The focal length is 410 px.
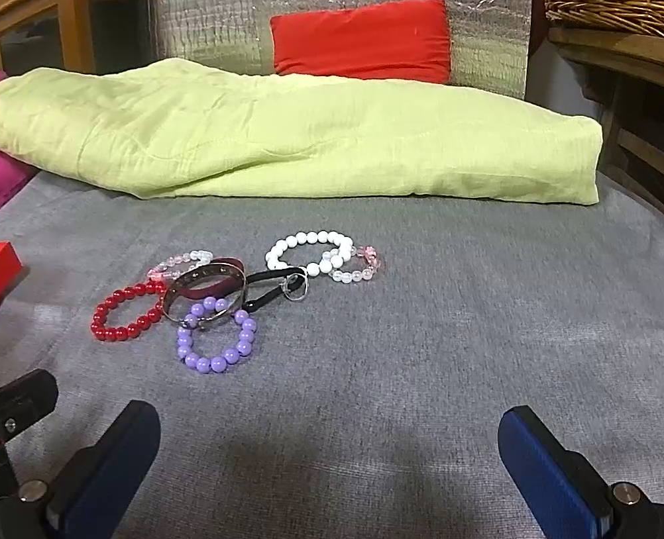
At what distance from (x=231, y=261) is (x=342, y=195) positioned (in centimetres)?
15.9

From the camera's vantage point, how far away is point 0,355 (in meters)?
0.236

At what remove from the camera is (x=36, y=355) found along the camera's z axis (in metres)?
0.238

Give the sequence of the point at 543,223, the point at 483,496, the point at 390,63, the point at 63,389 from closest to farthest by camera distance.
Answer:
the point at 483,496 < the point at 63,389 < the point at 543,223 < the point at 390,63

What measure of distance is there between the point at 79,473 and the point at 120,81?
0.713 metres

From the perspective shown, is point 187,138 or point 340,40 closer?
point 187,138

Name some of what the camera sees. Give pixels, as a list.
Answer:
- metal bangle (204, 288)
- white bead bracelet (310, 252)
- purple bead bracelet (217, 336)
- red bead bracelet (127, 311)

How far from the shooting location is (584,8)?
0.469m

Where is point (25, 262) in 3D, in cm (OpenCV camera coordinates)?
(-32.7, -1.1, 34.6)

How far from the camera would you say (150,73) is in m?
0.653

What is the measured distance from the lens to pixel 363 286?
0.963 ft

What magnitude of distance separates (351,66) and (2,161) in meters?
0.705

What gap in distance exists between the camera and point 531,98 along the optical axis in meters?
0.869

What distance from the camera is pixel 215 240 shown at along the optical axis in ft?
1.169

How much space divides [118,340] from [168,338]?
3.9 cm

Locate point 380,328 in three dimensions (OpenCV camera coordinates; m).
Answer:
(0.031, 0.038, 0.257)

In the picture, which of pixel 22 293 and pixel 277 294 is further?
pixel 22 293

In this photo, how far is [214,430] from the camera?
19.3 centimetres
